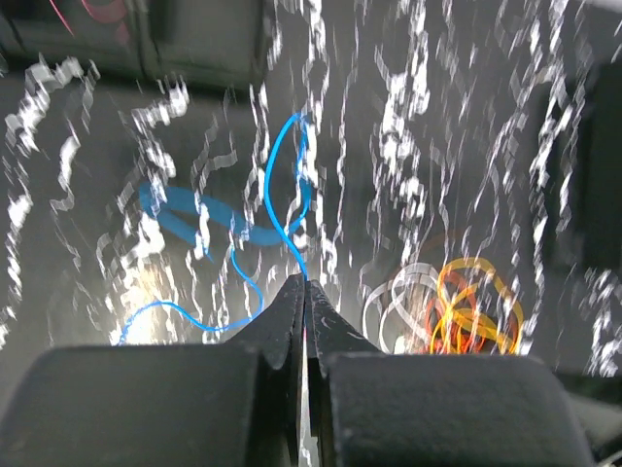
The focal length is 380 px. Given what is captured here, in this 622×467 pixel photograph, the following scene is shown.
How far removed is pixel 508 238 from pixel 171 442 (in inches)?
20.97

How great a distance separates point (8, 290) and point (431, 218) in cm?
46.3

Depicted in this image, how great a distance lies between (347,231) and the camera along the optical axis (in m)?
0.443

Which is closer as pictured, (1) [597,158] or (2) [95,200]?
(2) [95,200]

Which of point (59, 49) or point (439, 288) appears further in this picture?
point (439, 288)

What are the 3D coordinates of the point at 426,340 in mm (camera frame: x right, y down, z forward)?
(138, 125, 460)

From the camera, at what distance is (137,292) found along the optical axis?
15.46 inches

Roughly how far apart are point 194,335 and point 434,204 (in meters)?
0.319

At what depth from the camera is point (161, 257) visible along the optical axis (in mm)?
399

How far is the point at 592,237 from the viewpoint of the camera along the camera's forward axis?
49.7 cm

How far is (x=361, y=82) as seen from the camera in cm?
45.4

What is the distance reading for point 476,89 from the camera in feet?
1.601

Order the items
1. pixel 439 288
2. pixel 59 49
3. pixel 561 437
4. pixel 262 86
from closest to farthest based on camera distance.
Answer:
pixel 561 437
pixel 59 49
pixel 262 86
pixel 439 288

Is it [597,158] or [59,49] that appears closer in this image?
[59,49]

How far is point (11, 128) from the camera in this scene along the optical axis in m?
0.373

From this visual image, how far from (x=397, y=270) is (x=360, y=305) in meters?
0.062

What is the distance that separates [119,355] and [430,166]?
0.475 meters

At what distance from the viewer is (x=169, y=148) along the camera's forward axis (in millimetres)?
404

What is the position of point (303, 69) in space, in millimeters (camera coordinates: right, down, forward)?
(-10, -195, 440)

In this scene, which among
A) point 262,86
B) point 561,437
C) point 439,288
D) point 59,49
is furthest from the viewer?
point 439,288

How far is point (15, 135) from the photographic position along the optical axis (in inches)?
14.70

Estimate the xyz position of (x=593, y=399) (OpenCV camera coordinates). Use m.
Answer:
(0.263, 0.152, 0.350)

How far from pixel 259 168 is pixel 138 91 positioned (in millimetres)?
150
